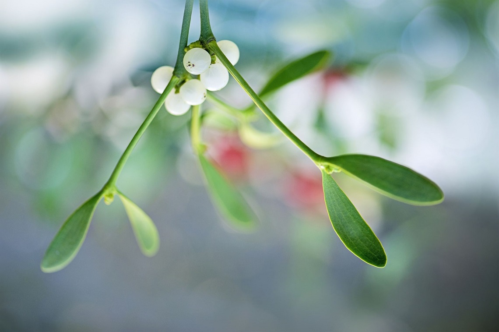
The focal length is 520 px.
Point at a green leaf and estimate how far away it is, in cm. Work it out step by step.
Location: (389, 178)
Endpoints: (328, 158), (442, 199)
Size in pixels = sqrt((442 - 328)**2 + (199 - 158)**2) = 121 px
Real size ~ 3.8 cm
Depth = focal length * real size / size in pixels = 520 * 3.8 / 121 = 16.3 cm
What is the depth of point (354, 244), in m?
0.165
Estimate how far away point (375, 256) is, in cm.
16.2
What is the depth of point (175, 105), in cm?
16.9
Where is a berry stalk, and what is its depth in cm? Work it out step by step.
Location: (262, 104)
Endpoints: (209, 42), (319, 166)
Size in pixels = sqrt((319 - 209)**2 + (166 - 42)**2) = 166 px
Real size ~ 4.8 cm
Depth = focal length * real size / size in pixels = 520 * 4.8 / 166 = 15.0 cm
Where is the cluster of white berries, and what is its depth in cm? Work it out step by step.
Location: (195, 85)
Endpoints: (164, 101), (238, 48)
Size in pixels = sqrt((238 - 164)**2 + (101 - 48)**2) = 91 px
Real size ~ 2.8 cm
Depth = focal length * real size / size in pixels = 520 * 2.8 / 91 = 16.0 cm
